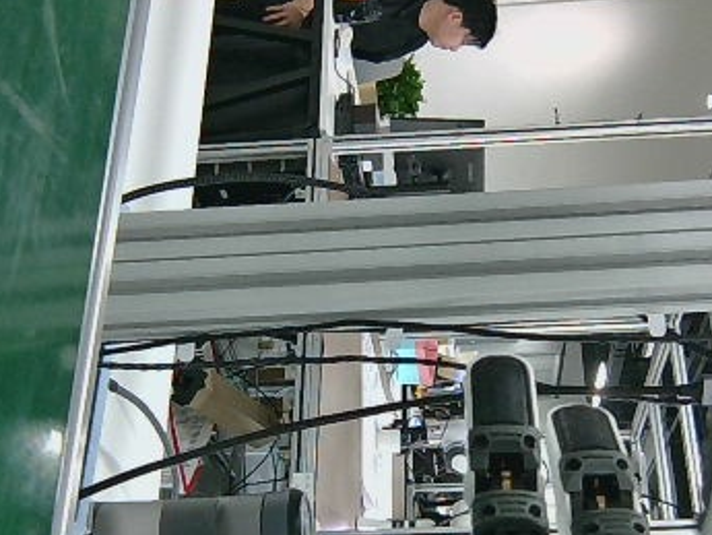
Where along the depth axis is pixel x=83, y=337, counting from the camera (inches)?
It's roughly 12.4 in from the lens.
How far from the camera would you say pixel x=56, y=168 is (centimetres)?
Estimated at 30.5 cm.
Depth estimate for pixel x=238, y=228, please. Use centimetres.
I'd say 49.4 cm.
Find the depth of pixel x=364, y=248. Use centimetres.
About 47.7 cm from the camera.
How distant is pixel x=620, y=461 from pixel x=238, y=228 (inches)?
My estimate is 11.9 in.
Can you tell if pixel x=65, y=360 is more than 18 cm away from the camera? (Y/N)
Y
